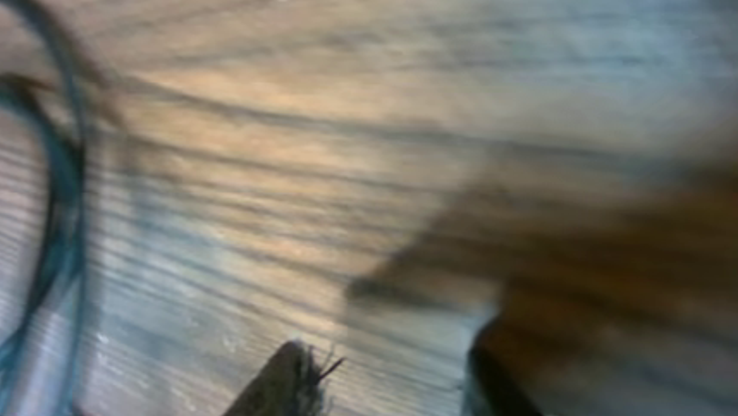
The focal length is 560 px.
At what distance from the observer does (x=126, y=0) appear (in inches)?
4.30

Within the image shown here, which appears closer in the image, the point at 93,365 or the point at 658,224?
the point at 658,224

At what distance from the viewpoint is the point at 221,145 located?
0.11 metres

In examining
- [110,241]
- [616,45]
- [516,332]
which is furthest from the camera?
[110,241]

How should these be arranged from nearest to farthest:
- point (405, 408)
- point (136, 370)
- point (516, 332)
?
point (516, 332) < point (405, 408) < point (136, 370)

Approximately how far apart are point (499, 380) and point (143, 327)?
0.12m

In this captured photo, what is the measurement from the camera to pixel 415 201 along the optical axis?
3.56 inches

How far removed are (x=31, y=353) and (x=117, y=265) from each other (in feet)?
0.32

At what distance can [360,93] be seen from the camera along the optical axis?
87 millimetres

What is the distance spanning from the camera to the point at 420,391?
10.9 centimetres

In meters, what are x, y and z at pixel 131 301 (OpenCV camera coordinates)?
(-0.066, 0.026, 0.160)

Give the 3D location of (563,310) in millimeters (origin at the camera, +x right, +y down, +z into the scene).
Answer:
(29, 15, 83)

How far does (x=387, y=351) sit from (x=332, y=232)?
2.6cm

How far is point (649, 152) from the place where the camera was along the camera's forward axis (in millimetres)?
67

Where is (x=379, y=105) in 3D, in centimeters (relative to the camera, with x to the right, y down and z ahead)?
(0.2, -1.6, 8.6)

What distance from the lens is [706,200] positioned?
0.07m

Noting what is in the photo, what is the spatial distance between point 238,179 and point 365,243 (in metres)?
0.03

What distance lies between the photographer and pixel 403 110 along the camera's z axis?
0.08 meters

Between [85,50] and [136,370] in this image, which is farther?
[136,370]

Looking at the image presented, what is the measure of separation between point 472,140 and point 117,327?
0.14 metres

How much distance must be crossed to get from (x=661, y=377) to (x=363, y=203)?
52 millimetres

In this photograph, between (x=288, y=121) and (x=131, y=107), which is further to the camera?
(x=131, y=107)

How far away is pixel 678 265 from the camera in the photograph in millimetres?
71
